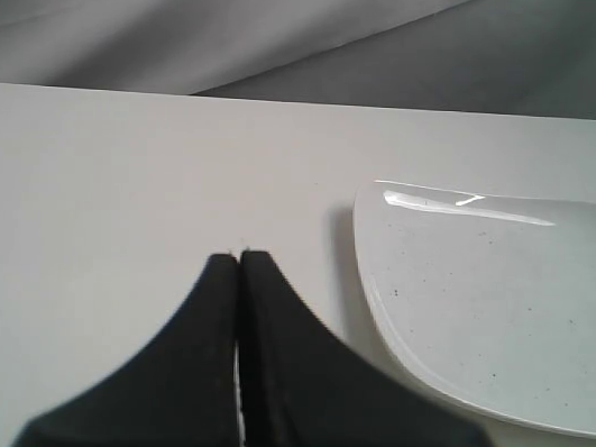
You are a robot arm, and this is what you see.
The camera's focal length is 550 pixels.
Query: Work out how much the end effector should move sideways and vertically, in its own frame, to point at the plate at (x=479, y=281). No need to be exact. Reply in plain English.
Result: Move the gripper 180 mm to the right and 153 mm down.
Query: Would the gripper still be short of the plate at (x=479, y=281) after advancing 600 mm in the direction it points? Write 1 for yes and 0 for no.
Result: 0
